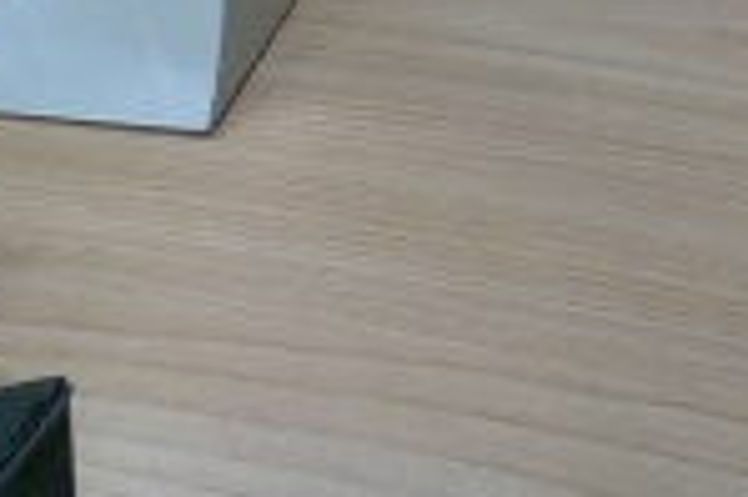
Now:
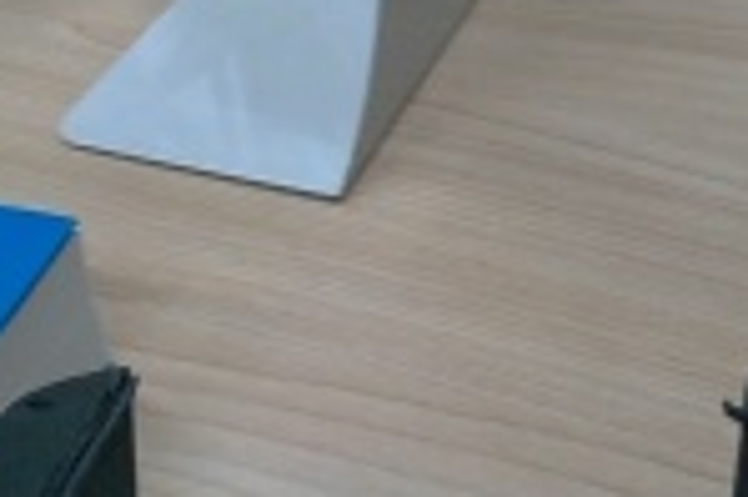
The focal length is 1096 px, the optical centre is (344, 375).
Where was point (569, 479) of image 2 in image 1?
[455, 413]
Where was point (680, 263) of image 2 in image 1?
[577, 162]
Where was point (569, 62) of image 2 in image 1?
out of view
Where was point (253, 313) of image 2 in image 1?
[117, 267]
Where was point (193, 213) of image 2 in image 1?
[56, 166]
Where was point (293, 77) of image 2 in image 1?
[162, 8]
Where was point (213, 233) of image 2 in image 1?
[77, 185]
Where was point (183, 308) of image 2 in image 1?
[43, 270]
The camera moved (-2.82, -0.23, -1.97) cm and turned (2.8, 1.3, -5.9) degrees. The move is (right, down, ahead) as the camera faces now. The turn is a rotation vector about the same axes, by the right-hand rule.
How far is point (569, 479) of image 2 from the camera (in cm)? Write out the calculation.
Same point in image 1: (455, 413)
Lens distortion: small
Corrected for the turn = (455, 413) rotated by (-2.8, -1.3, 5.9) degrees = (423, 476)
Disparity in x = 423 - 569 = -146 px
Pixels from centre = 423 - 344 = 79 px
Depth = (focal length * move right - pixels from centre * move ahead) / disparity = (1096 * (-2.82) - 79 * (-1.97)) / (-146) = (-3090.72 - (-155.63)) / (-146) = -2935.09 / (-146) = 20.1 cm
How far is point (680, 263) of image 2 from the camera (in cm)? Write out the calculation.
Same point in image 1: (577, 162)
Lens distortion: small
Corrected for the turn = (577, 162) rotated by (-2.8, -1.3, 5.9) degrees = (567, 241)
Disparity in x = 567 - 680 = -113 px
Pixels from centre = 567 - 344 = 223 px
Depth = (focal length * move right - pixels from centre * move ahead) / disparity = (1096 * (-2.82) - 223 * (-1.97)) / (-113) = (-3090.72 - (-439.31)) / (-113) = -2651.41 / (-113) = 23.5 cm
